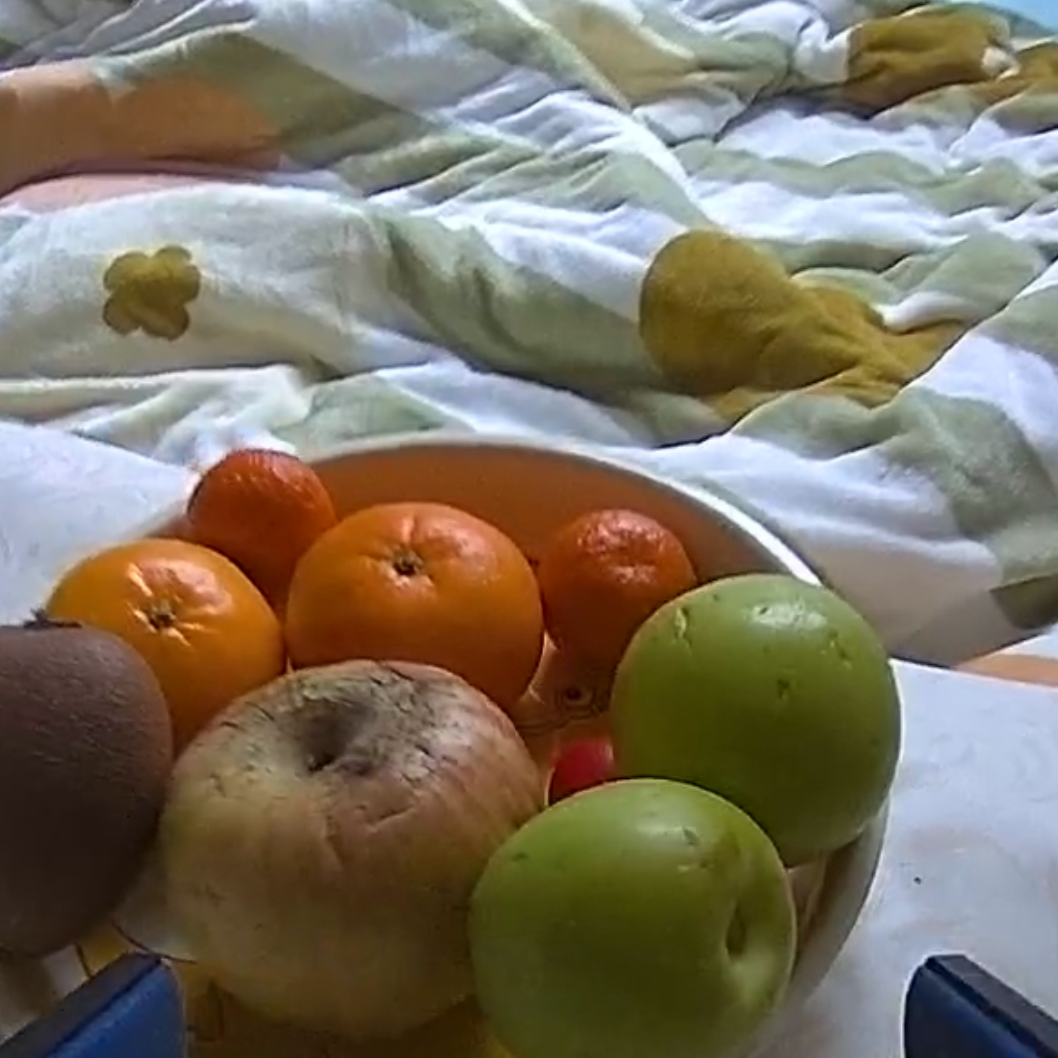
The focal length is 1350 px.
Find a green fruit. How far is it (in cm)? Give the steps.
Pixel: (751, 691)
Opposite edges: (636, 636), (894, 770)
Size in the image = sqrt((894 - 636)**2 + (770 - 636)**2) = 291 px
Actual size ~ 5.2 cm
Depth = focal length * actual size / size in the image = 1350 * 5.2 / 291 = 24.1 cm
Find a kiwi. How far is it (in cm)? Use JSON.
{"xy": [47, 740], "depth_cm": 22.8}
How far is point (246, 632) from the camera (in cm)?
28.0
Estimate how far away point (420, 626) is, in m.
0.277
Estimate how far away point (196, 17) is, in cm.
86.9
